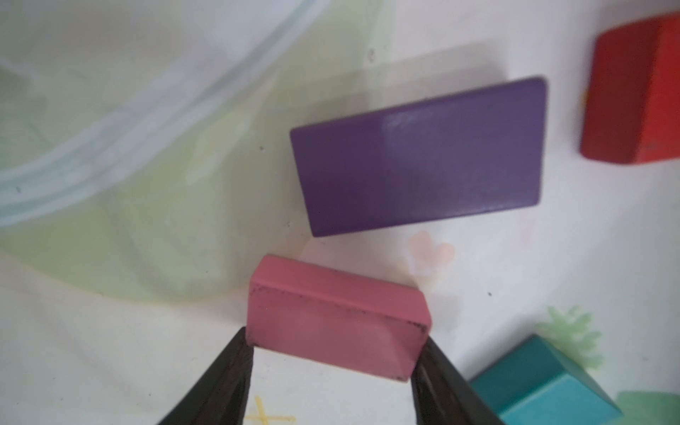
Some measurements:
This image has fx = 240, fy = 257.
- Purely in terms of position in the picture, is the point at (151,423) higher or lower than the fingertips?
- The point at (151,423) is lower in the picture.
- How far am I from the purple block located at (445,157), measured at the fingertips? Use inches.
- 3.0 inches away.
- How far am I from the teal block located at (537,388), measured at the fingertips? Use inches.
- 2.8 inches away.
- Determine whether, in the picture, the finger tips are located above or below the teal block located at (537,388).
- The finger tips appear above the teal block located at (537,388) in the picture.
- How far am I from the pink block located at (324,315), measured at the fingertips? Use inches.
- 1.1 inches away.
